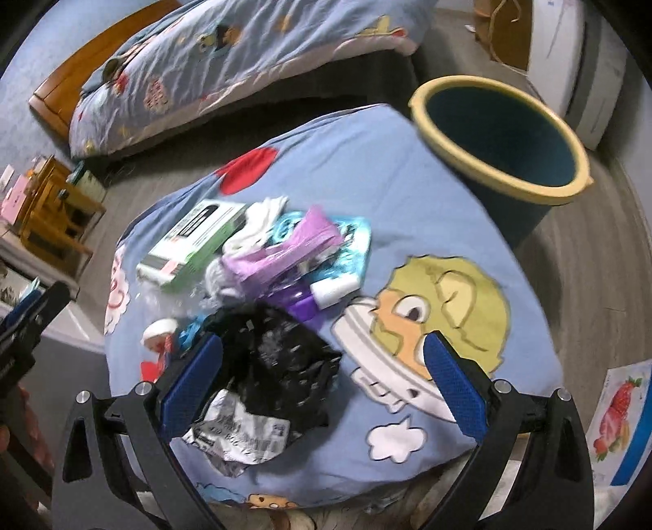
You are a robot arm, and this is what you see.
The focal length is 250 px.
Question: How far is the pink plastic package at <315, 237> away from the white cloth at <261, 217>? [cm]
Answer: 8.0

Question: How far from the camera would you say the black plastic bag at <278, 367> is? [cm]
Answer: 15.1

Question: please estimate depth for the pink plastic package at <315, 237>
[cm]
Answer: 21.2

